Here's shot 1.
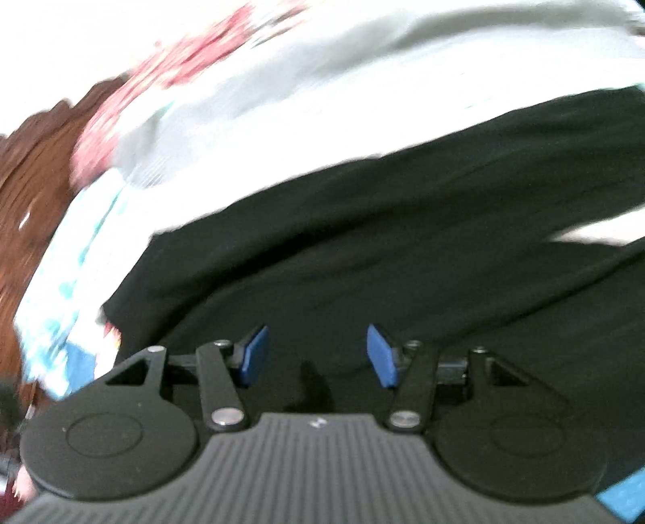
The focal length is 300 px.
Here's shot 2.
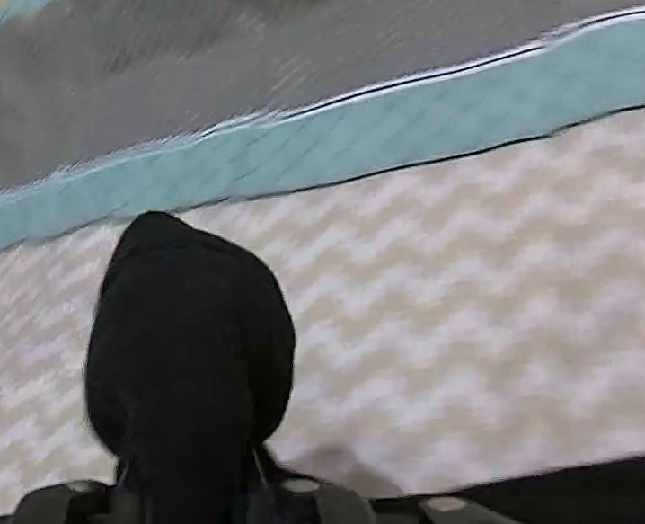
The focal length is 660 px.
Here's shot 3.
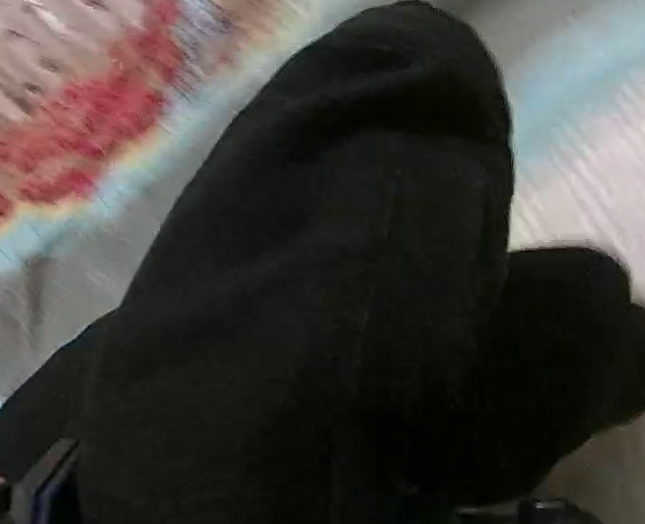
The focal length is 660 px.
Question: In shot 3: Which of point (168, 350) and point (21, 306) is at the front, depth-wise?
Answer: Point (168, 350).

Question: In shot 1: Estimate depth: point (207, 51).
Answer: About 81.8 centimetres.

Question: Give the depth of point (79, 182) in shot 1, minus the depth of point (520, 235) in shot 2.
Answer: 48.2 centimetres.

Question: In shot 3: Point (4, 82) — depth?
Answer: About 156.4 centimetres.

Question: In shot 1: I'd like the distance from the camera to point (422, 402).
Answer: About 6.1 centimetres.

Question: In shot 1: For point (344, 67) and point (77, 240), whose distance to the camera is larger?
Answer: Point (77, 240).

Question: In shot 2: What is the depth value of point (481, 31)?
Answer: About 45.7 centimetres.

